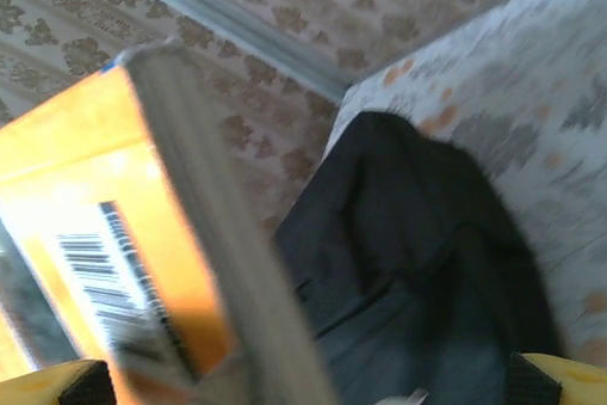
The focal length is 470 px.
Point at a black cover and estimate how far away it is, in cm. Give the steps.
Location: (409, 261)
Edge pixels: (322, 350), (534, 263)
Apparent size = √((534 − 322)² + (350 − 263)²) = 229 px
Real size ≈ 18.0 cm
Depth = focal length × real size / apparent size = 470 × 18.0 / 229 = 36.9 cm
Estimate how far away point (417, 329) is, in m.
0.335
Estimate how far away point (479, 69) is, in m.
0.545
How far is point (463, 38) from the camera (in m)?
0.604
